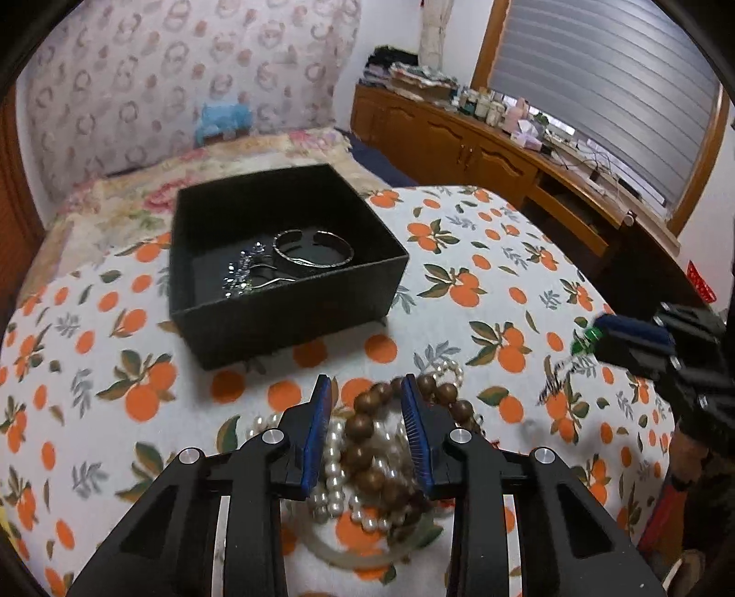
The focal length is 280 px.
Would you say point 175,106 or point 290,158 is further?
point 175,106

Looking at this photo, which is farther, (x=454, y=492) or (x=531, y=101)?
(x=531, y=101)

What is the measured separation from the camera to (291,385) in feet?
0.509

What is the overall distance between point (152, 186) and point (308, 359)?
3.640 feet

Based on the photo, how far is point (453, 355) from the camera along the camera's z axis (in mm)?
187

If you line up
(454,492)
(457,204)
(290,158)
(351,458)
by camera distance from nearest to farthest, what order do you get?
(454,492) → (351,458) → (457,204) → (290,158)

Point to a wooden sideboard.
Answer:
[483, 147]

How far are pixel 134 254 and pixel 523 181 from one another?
135.6cm

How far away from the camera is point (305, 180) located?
21.0 centimetres

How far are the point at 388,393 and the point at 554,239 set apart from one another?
5.130 feet

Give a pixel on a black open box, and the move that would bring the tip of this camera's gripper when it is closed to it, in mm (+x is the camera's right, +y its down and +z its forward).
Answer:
[276,294], offset (-42, -43, -4)

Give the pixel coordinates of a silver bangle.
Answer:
(313, 248)

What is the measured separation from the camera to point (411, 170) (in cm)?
158.5

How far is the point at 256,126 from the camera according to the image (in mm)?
1513

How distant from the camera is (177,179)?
31.57 inches

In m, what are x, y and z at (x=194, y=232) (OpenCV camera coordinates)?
(-0.138, -0.064, 0.189)

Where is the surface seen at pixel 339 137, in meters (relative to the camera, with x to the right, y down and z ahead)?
(-0.133, -0.835, 1.162)

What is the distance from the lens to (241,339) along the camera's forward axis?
0.457 ft

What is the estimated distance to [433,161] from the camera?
1.416 meters

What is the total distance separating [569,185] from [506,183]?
32.1 cm
